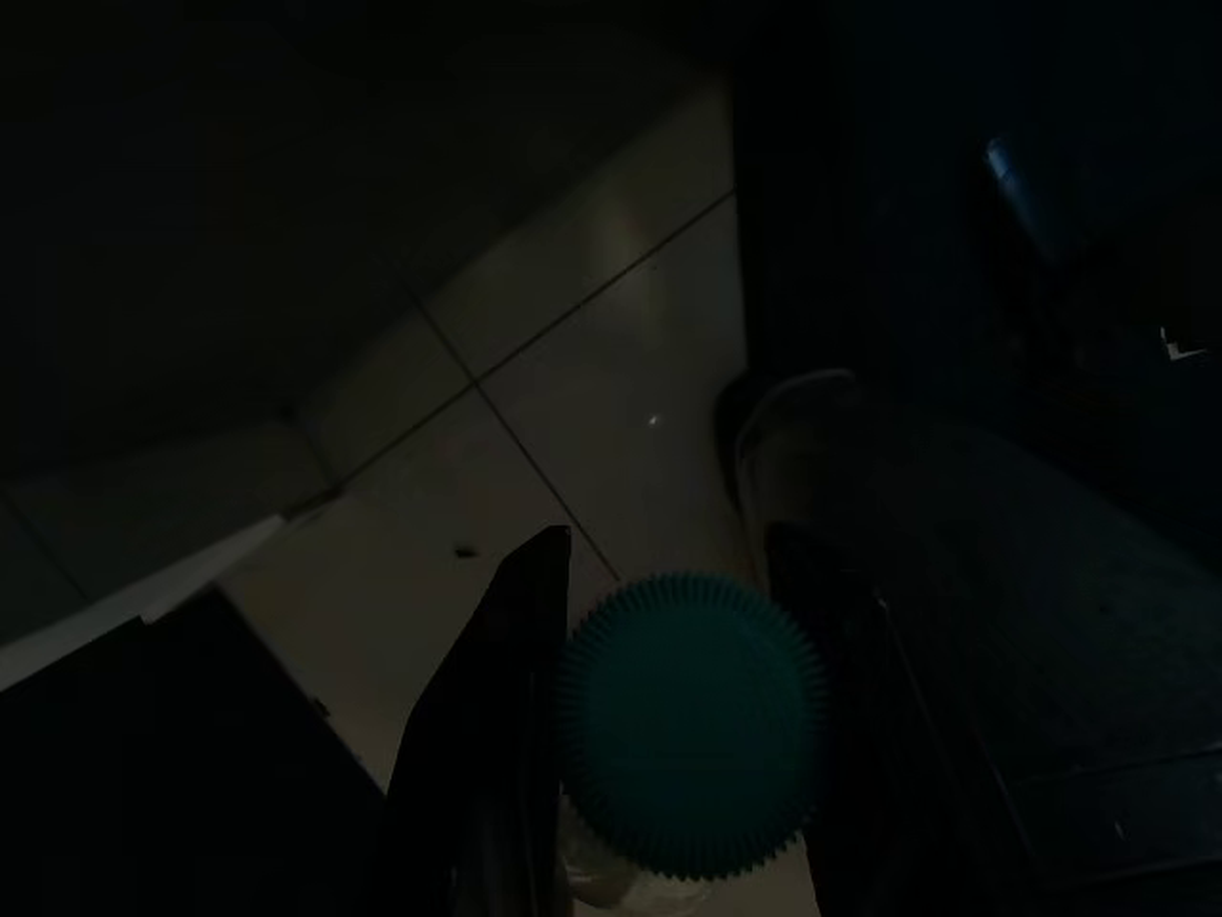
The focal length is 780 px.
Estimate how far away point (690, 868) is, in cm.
7.4
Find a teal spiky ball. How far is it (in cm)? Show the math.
Location: (694, 688)
Endpoints: (692, 575), (692, 877)
Apparent size = 877 - 575 = 302 px
Actual size: about 2.9 cm
Distance from the camera = focal length * actual size / apparent size = 780 * 2.9 / 302 = 7.5 cm
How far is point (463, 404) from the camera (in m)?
0.641
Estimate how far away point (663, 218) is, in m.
0.600
